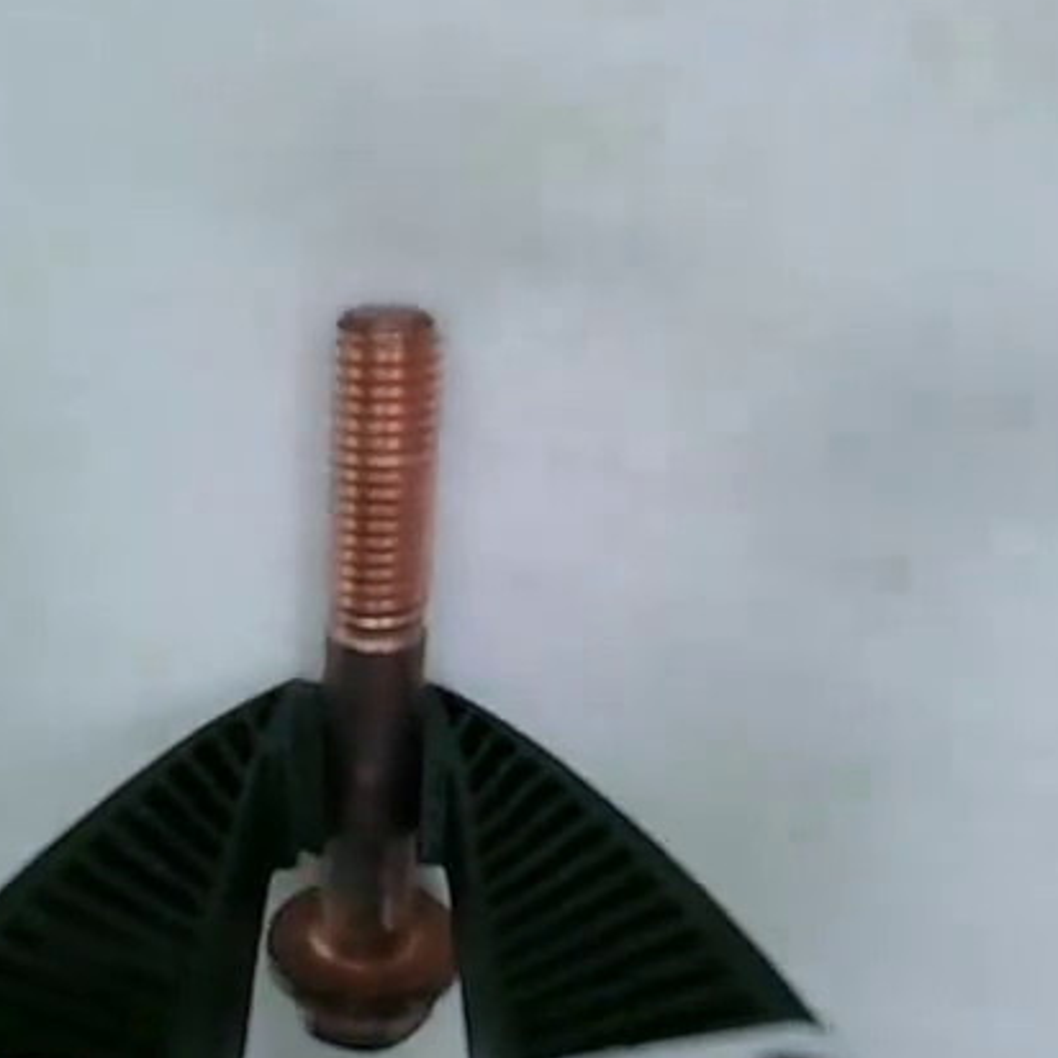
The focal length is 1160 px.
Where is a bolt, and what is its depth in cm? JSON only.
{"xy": [383, 478], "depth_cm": 11.1}
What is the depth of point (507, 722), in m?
0.118
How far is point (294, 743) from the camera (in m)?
0.115
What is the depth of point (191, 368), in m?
0.115
